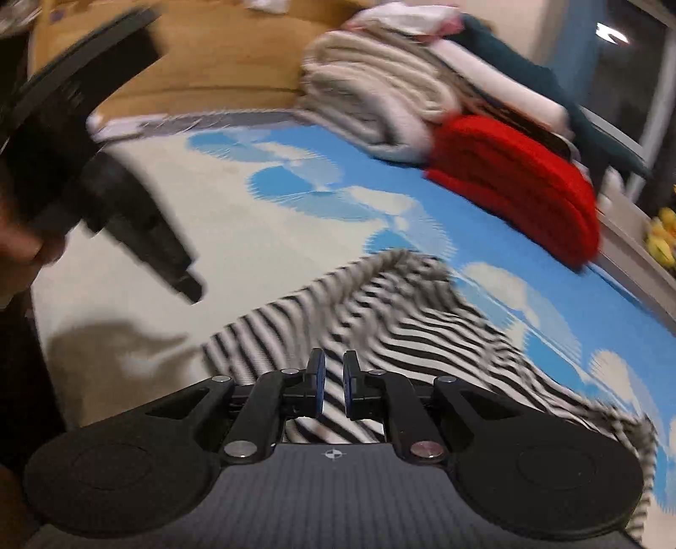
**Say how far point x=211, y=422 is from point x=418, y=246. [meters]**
0.508 m

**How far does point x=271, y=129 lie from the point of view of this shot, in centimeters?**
88.6 cm

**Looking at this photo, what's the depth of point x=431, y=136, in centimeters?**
86.1 cm

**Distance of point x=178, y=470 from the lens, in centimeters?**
4.6 cm

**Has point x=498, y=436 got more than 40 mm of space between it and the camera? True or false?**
True

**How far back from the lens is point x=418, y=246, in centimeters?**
53.6 cm

